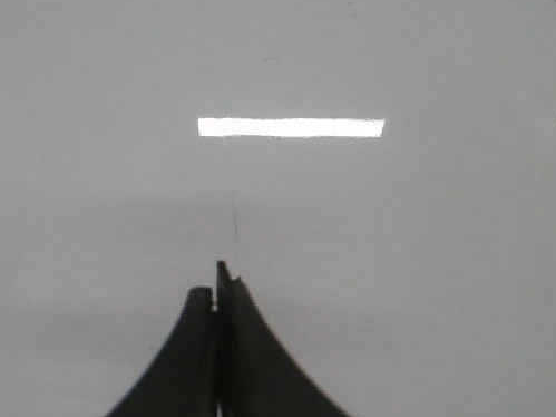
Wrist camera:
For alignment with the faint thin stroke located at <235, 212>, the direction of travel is right.
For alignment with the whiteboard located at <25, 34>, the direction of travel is left.
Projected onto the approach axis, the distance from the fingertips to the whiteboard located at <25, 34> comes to nine inches.
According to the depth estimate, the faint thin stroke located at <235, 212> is twelve inches from the camera.
